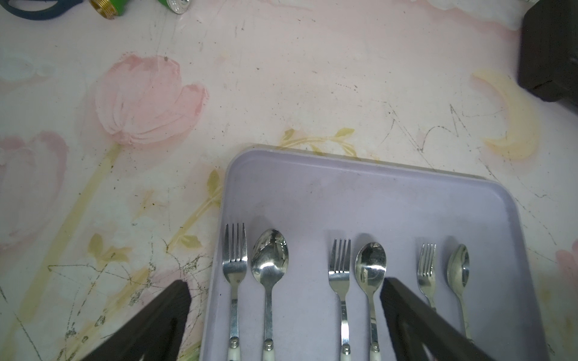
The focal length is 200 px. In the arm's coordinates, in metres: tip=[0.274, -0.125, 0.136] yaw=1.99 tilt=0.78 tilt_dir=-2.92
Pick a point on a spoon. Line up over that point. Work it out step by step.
Spoon: pixel (269, 260)
Going straight down, the gripper lands at: (265, 266)
Gap right in the picture ≈ 0.004 m
Gap up in the picture ≈ 0.006 m
Picture right, in the arm's axes = (cos(yaw), sin(yaw)) = (cos(1.99), sin(1.99)) = (-0.407, 0.913)
Picture up, in the arm's axes = (-sin(yaw), cos(yaw)) = (-0.913, -0.407)
Move = gap right · picture right + gap up · picture up = 0.004 · (-0.407, 0.913) + 0.006 · (-0.913, -0.407) = (-0.007, 0.001) m
Target = tip + move = (0.274, -0.125) + (-0.007, 0.001) = (0.267, -0.124) m
Distance to move = √((-0.007)² + 0.001²) = 0.007 m
Already lined up (within 0.02 m)? 0.007 < 0.02, so yes
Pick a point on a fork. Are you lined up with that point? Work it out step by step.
Fork: pixel (235, 250)
Going straight down, the gripper lands at: (265, 266)
Gap right in the picture ≈ -0.029 m
Gap up in the picture ≈ 0.014 m
Picture right, in the arm's axes = (cos(yaw), sin(yaw)) = (cos(1.99), sin(1.99)) = (-0.407, 0.913)
Picture up, in the arm's axes = (-sin(yaw), cos(yaw)) = (-0.913, -0.407)
Move = gap right · picture right + gap up · picture up = -0.029 · (-0.407, 0.913) + 0.014 · (-0.913, -0.407) = (-0.001, -0.032) m
Target = tip + move = (0.274, -0.125) + (-0.001, -0.032) = (0.273, -0.157) m
Distance to move = √((-0.001)² + (-0.032)²) = 0.032 m
Lined up (within 0.02 m)? 0.032 ≥ 0.02, so no
